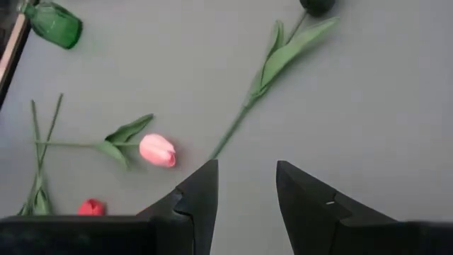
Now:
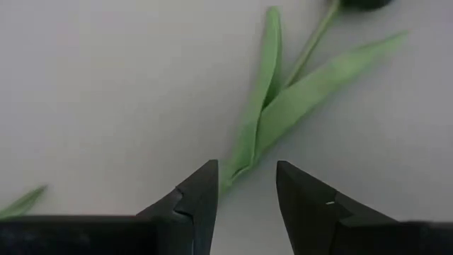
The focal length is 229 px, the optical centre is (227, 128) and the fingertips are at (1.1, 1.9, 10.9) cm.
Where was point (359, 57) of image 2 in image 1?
[315, 31]
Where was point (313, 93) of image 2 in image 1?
[291, 48]
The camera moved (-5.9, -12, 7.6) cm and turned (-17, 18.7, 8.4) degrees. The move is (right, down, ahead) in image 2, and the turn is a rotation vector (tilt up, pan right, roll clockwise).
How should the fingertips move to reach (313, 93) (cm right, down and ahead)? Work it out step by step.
In image 1: (291, 48)
Lens distortion: small
Without the rotation = (291, 48) rotated by (17, -18.7, -8.4) degrees = (199, -40)
Disparity in y = -40 - 93 = -133 px
Pixels from centre = -40 - 128 = -168 px
Depth = (focal length × move down - pixels from centre × move ahead) / disparity = (229 × (-12) - (-168) × 7.6) / (-133) = (-2748 - (-1276.8)) / (-133) = -1471.2 / (-133) = 11.1 cm
Right of the camera = (x - centre x) × depth / focal length = (313 - 227) × 11.1 / 229 = 4.2 cm
Down from the camera = (y - centre y) × depth / focal length = (93 - 128) × 11.1 / 229 = -1.7 cm
Offset = (right, down, depth) - fingertips = (4.2, -1.7, 11.1) - (1.1, 1.9, 10.9) = (3.1, -3.6, 0.2) cm
Would closing now pinch that exact spot? no
